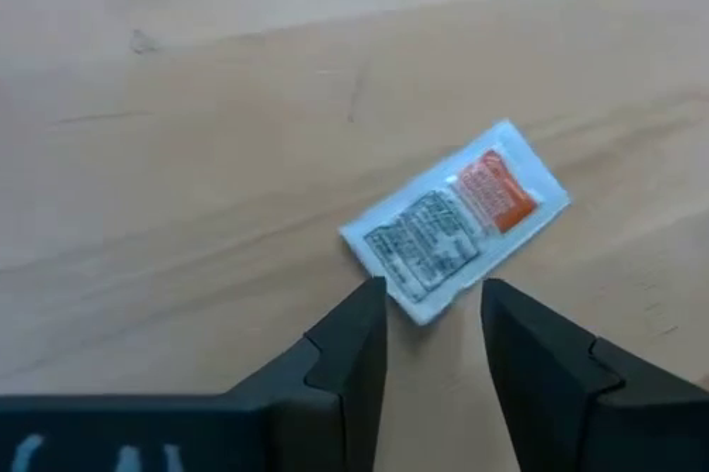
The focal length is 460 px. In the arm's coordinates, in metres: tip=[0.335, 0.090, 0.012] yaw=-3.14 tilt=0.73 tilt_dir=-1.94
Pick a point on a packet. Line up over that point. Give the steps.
Packet: at (455, 219)
Going straight down, the gripper lands at: (431, 306)
Error right in the picture ≈ 0.007 m
Error up in the picture ≈ 0.023 m
Picture right, in the arm's axes = (cos(yaw), sin(yaw)) = (cos(-3.14), sin(-3.14)) = (-1.000, -0.002)
Picture up, in the arm's axes = (-sin(yaw), cos(yaw)) = (0.002, -1.000)
Move = error right · picture right + error up · picture up = 0.007 · (-1.000, -0.002) + 0.023 · (0.002, -1.000) = (-0.007, -0.023) m
New position = tip + move = (0.335, 0.090) + (-0.007, -0.023) = (0.328, 0.067) m
Length of the move = √((-0.007)² + (-0.023)²) = 0.024 m
Lined up before the move (within 0.02 m)? 0.024 ≥ 0.02, so no
